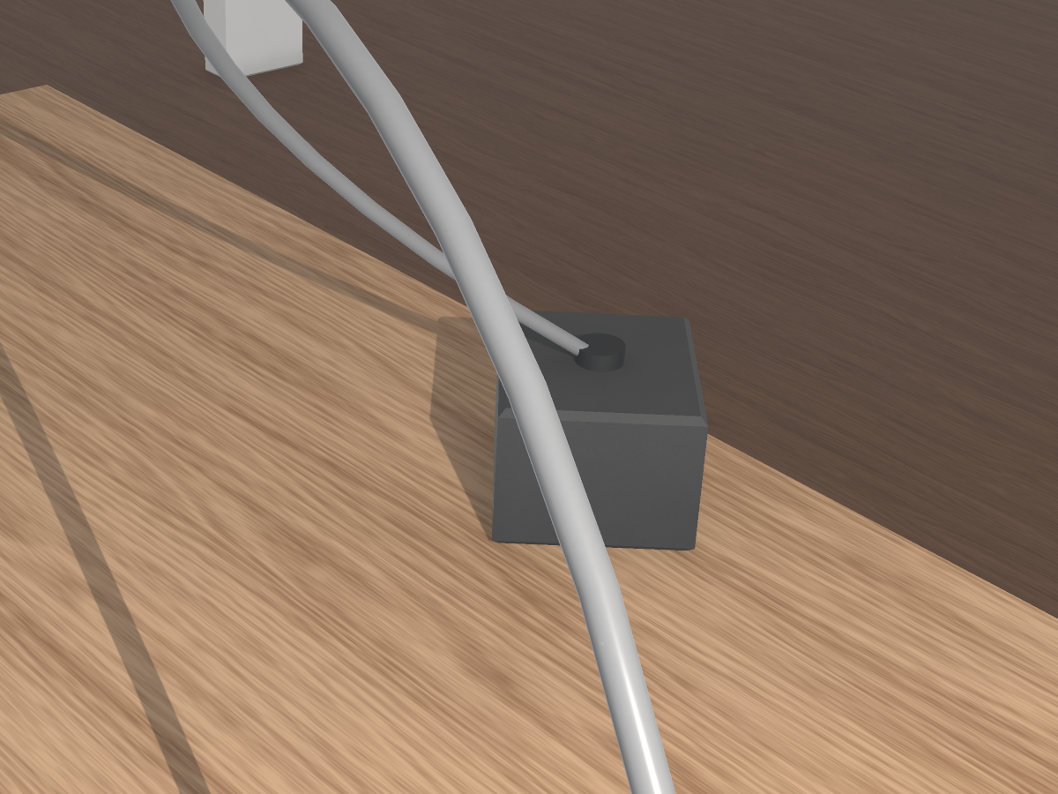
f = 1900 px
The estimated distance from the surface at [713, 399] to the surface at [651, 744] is 201 centimeters.
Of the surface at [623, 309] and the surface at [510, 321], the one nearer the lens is the surface at [510, 321].
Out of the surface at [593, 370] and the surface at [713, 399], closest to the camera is the surface at [593, 370].
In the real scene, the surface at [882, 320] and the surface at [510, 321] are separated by 225 centimeters, point to point.
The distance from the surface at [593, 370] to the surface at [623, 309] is 188 centimeters.
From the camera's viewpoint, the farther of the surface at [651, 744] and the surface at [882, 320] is the surface at [882, 320].
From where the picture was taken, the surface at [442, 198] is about 22 centimeters away.
